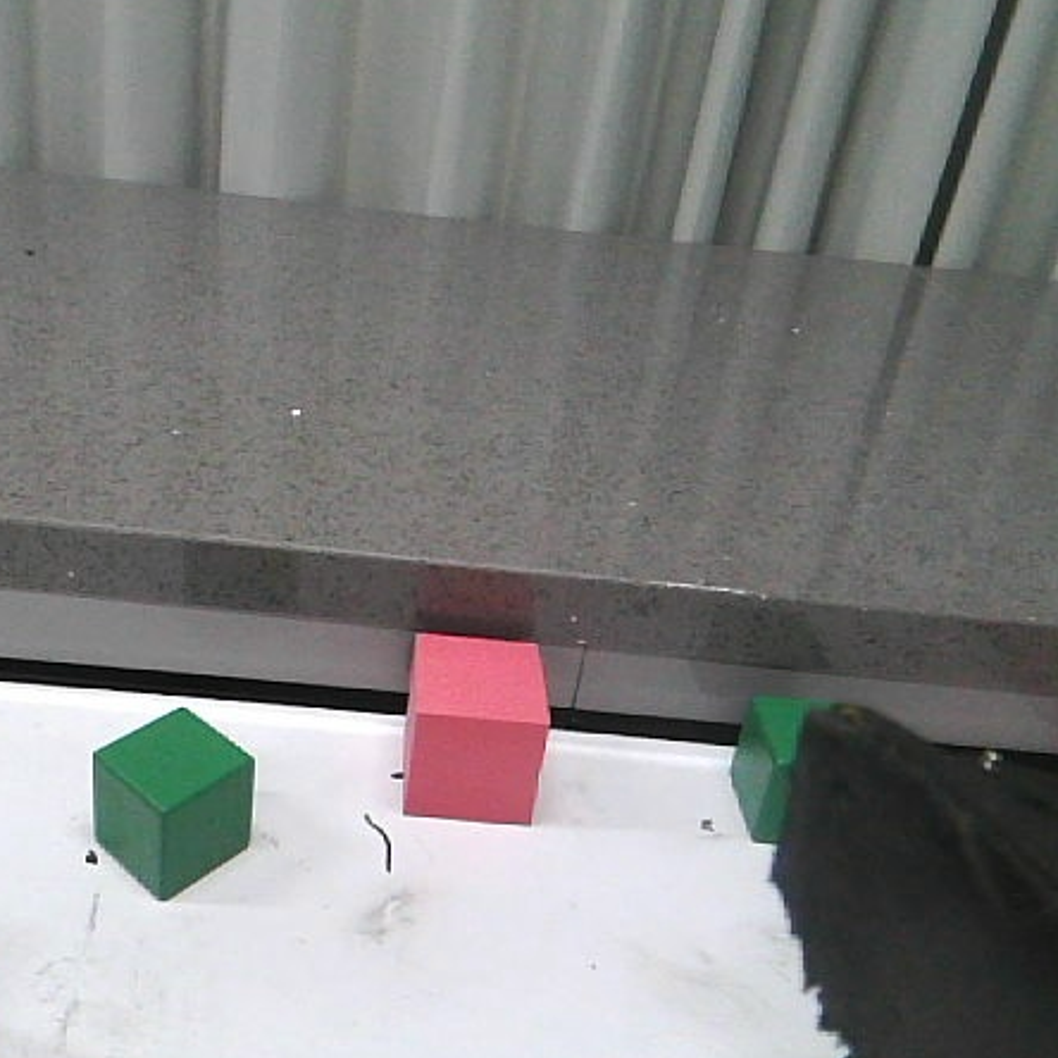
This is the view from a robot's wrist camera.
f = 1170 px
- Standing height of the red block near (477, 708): 60 millimetres.
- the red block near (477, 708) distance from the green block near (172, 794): 134 millimetres.
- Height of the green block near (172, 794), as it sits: 49 millimetres.
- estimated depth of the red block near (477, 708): 508 millimetres.
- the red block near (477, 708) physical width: 60 millimetres.
